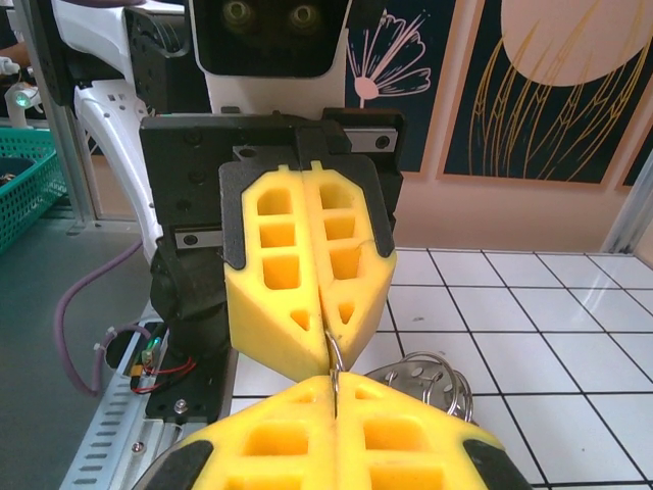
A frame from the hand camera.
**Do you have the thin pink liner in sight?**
Nope.

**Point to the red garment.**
I don't see the red garment anywhere in the frame.

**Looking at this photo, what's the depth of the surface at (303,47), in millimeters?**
Approximately 124 millimetres.

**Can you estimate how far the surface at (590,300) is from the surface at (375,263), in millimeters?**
Somewhere around 636 millimetres.

